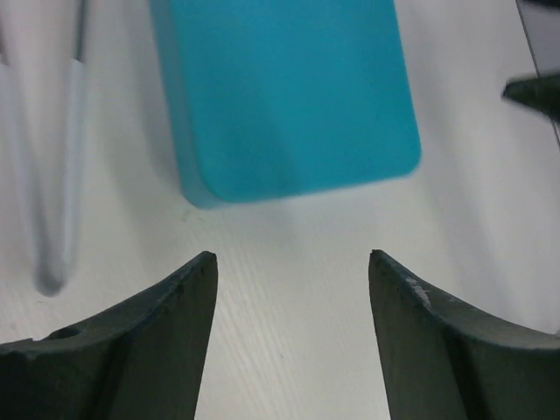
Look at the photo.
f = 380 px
Which is farther out, the spot at pixel [127, 101] or the spot at pixel [208, 268]?
The spot at pixel [127, 101].

Tell me the distance from the camera to the spot at pixel [490, 271]. Measure in centimeters.
About 42.2 centimetres.

Let me know the depth of the spot at pixel [327, 373]. Measure in centimeters.
About 32.3 centimetres.

Estimate how far the spot at pixel [490, 271] lies from the spot at pixel [445, 141] in the physical scene. Measure in centimeters.
About 15.9 centimetres.

Estimate the true distance between the spot at pixel [127, 101] and the spot at pixel [200, 176]. Measure in centimeters.
About 9.5 centimetres.

Estimate the distance from the camera to the spot at pixel [200, 176]. Measure in centimeters.
About 22.9 centimetres.

I need to know if the spot at pixel [464, 70] is closer than 30 centimetres to the camera. True or false?
False.

What's the distance to the spot at pixel [445, 141] from the camera position (centimeters)?
About 40.7 centimetres.

